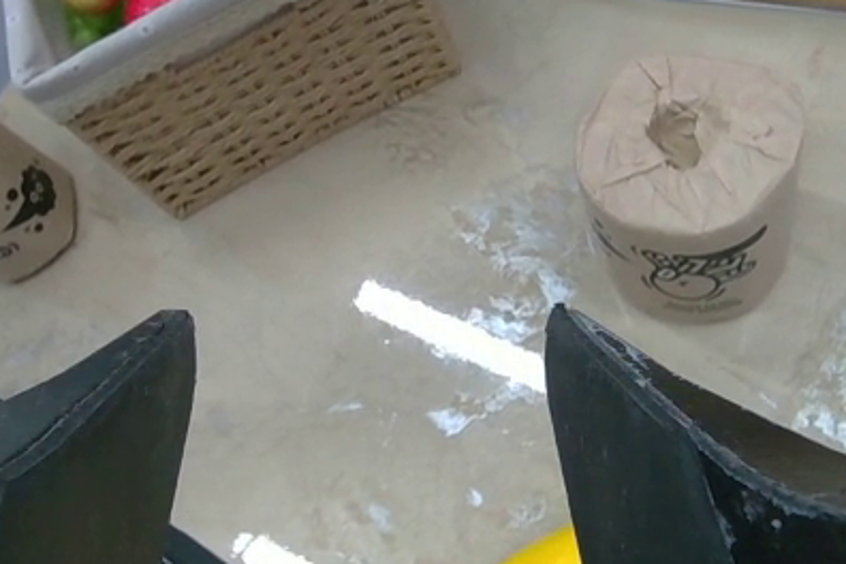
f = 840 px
Suppose the picture is shown in a mirror. Does the tan paper towel roll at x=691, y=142 then appear on the left? Yes.
Counting everything to the gripper's left as seen by the camera, is the tan paper towel roll one of the things counted? No.
